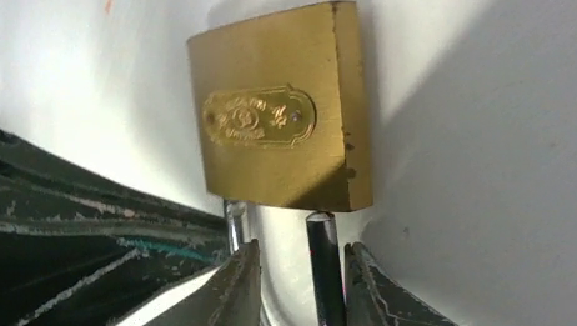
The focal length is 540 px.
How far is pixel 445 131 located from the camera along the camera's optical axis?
122 millimetres

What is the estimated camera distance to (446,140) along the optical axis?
0.401 feet

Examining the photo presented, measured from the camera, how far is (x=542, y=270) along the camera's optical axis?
0.361ft

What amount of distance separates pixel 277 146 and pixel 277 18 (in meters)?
0.032

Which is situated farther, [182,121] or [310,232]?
[182,121]

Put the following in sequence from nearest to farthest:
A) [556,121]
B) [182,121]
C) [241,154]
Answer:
[556,121], [241,154], [182,121]

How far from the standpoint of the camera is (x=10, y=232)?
0.142 metres

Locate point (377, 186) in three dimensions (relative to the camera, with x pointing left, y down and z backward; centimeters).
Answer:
(-2.3, 0.6, -13.9)

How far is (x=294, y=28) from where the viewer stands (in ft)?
0.426

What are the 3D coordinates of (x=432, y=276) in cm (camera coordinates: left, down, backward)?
(-3.6, 2.8, -13.1)

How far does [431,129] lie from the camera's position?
124 mm

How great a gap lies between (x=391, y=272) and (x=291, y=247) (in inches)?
1.51

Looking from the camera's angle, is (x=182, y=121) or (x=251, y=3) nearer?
(x=251, y=3)

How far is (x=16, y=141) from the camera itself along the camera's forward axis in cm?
15.3

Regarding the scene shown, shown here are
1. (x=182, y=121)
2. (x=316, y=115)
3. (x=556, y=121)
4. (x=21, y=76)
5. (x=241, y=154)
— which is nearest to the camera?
(x=556, y=121)

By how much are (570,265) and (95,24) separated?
21.2cm

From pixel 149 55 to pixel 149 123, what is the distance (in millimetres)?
27

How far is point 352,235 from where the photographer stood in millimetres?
149

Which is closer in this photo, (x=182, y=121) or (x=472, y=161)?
(x=472, y=161)

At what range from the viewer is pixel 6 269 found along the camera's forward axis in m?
0.150

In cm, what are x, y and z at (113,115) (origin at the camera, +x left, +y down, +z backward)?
(7.8, -2.1, -24.5)

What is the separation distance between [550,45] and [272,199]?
77mm

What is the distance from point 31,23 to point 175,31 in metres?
0.143
